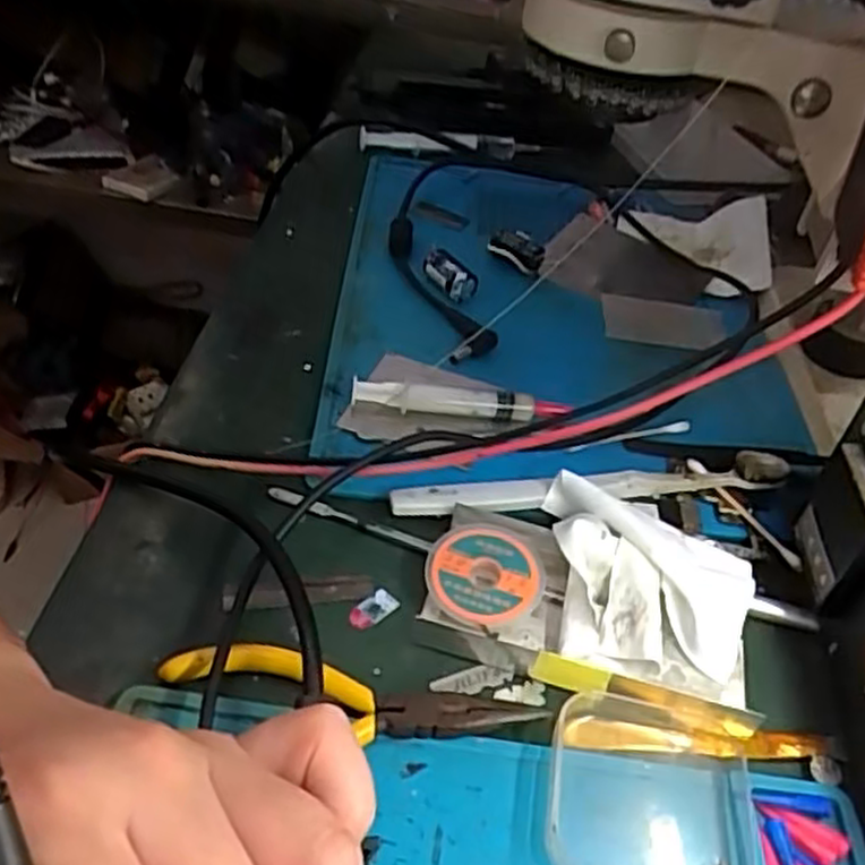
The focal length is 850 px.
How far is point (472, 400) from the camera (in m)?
0.41
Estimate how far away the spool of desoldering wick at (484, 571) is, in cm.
33.2
